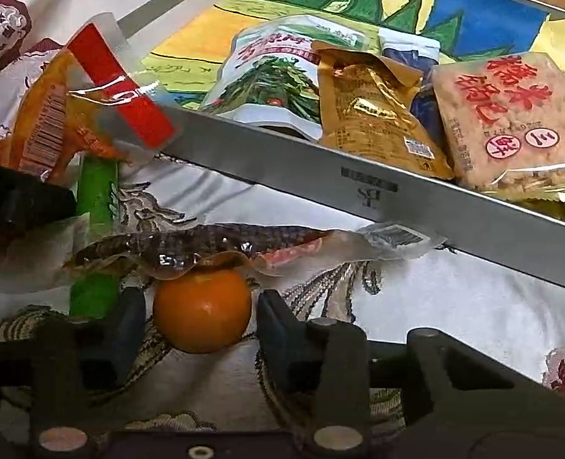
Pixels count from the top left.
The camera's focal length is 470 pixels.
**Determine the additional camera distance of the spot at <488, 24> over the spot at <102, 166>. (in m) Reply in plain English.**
The spot at <488, 24> sits deeper in the scene than the spot at <102, 166>, by 0.132 m.

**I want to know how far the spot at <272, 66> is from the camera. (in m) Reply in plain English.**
The camera is separated from the spot at <272, 66> by 0.240 m.

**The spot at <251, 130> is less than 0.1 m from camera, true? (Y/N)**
N

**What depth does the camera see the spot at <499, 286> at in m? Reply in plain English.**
The z-distance from the camera to the spot at <499, 286> is 0.172 m.

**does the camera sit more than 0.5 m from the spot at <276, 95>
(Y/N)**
N

